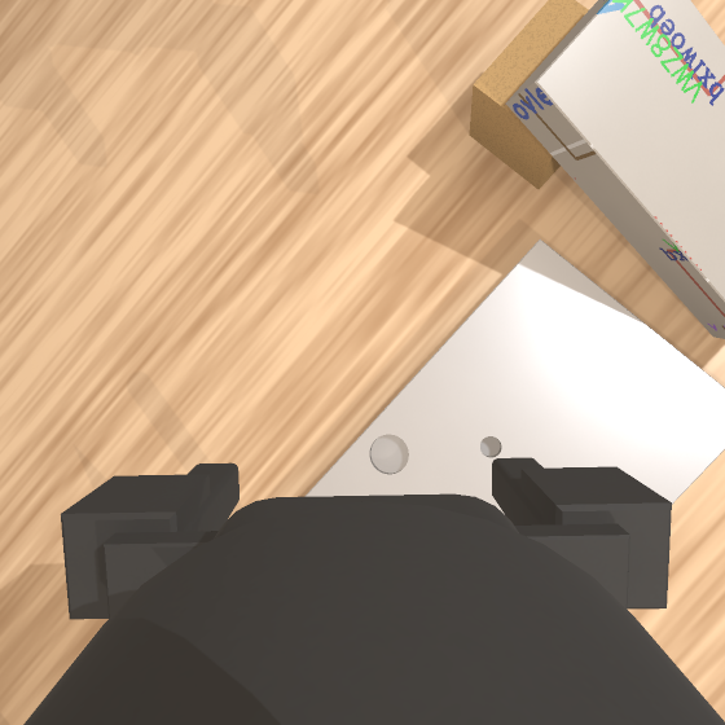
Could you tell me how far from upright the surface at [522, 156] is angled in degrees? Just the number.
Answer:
0
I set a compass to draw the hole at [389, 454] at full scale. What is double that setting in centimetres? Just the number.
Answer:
2
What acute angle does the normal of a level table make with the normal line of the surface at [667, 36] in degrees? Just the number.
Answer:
23
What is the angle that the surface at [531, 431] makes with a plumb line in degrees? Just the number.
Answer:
90
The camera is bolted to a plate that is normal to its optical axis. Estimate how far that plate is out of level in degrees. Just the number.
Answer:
10
